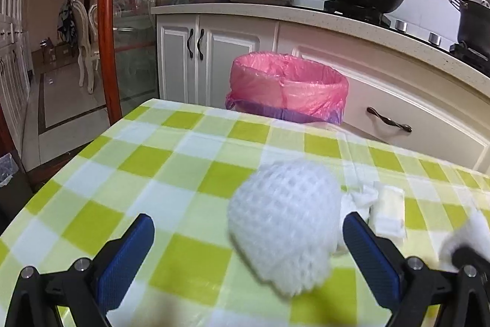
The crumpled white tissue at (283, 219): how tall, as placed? 8.3 cm.
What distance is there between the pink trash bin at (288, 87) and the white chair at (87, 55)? 237.8 cm.
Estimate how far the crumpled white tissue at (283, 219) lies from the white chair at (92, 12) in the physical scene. 361.0 cm.
